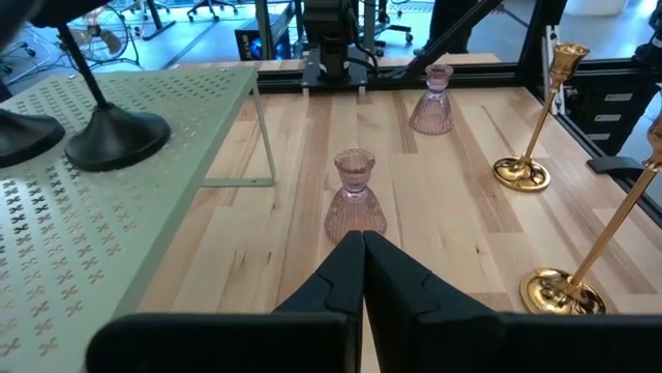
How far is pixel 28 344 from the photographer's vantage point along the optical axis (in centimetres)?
14.1

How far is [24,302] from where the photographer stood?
15.7 cm

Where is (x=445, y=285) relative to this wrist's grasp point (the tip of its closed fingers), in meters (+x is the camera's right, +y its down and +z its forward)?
(0.013, 0.001, -0.040)

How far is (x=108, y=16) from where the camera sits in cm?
370.6

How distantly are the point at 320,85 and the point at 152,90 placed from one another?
370 millimetres

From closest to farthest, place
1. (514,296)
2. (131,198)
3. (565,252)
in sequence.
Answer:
1. (131,198)
2. (514,296)
3. (565,252)

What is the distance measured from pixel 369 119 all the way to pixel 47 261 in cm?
48.5

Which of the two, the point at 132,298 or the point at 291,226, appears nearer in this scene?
the point at 132,298

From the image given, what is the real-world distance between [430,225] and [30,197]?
0.353 metres

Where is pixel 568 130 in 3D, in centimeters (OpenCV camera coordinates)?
(36.8, -9.4, 52.0)

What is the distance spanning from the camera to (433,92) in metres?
0.517

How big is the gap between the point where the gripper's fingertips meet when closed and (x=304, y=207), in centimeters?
31.3

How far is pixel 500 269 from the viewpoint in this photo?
1.092ft

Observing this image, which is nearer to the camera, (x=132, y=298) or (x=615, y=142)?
(x=132, y=298)

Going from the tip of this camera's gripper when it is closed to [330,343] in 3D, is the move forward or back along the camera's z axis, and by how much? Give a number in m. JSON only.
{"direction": "back", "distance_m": 0.074}

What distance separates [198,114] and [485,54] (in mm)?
725

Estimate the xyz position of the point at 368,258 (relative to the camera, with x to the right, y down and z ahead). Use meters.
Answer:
(0.009, 0.018, 0.087)

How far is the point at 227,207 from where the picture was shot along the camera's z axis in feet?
1.403

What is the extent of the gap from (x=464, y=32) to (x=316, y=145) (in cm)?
33.6

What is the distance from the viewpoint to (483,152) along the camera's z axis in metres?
0.485

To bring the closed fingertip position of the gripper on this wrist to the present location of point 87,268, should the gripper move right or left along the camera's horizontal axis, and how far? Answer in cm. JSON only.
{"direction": "left", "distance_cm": 13.6}

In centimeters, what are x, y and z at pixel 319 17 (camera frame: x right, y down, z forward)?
(-2.4, -29.4, 56.9)

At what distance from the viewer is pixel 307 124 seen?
1.891ft

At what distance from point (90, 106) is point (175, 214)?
194mm

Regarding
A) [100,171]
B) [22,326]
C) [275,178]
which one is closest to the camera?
[22,326]

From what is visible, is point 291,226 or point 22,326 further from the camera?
point 291,226

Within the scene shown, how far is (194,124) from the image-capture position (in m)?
0.272
